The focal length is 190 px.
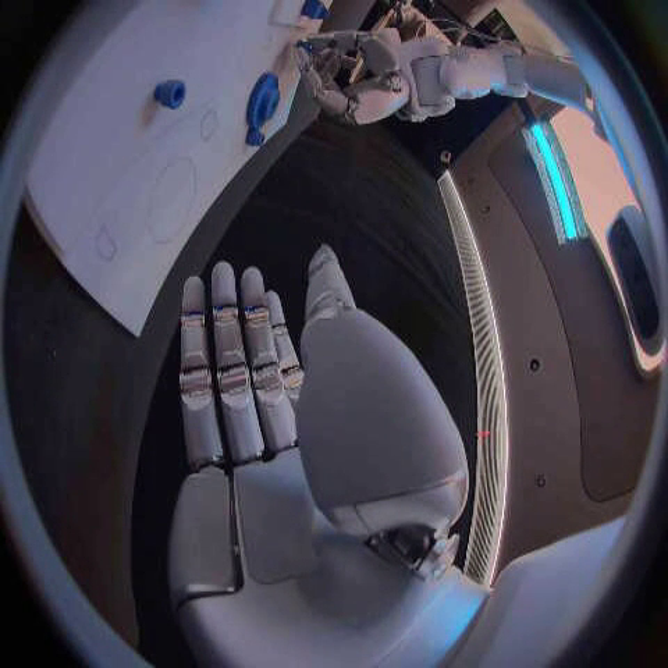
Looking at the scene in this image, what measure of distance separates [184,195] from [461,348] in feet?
5.29

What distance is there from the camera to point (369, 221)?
1.07 metres

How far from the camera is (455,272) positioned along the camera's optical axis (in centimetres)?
149.2

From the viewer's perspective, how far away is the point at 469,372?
4.071ft

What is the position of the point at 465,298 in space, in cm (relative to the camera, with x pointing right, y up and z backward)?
(124.9, 25.0, -145.9)

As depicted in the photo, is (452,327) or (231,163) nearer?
(231,163)

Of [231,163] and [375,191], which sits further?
[375,191]

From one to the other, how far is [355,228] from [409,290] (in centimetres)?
44.2

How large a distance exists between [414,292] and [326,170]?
2.723 feet

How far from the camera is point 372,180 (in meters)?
1.22

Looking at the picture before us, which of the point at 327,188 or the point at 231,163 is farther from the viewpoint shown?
the point at 327,188

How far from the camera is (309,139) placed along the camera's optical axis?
1.05 meters

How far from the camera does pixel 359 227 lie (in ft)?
3.34

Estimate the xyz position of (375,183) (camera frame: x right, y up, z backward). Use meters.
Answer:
(0.342, 0.898, -1.225)

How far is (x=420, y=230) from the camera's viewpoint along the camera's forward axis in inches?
53.22

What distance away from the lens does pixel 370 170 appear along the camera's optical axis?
4.103 feet

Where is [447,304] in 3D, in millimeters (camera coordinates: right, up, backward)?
(904, 175, -1276)

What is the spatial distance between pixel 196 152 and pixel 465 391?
1.60 meters

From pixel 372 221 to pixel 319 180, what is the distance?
38.0cm

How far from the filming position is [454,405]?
41.74 inches

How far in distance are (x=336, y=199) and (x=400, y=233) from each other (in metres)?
0.50
